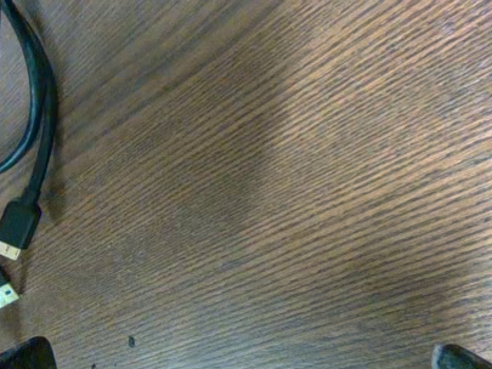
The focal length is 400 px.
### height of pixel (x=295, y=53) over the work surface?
Around 0.00 m.

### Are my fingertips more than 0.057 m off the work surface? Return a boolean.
False.

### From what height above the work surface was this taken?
Around 0.12 m.

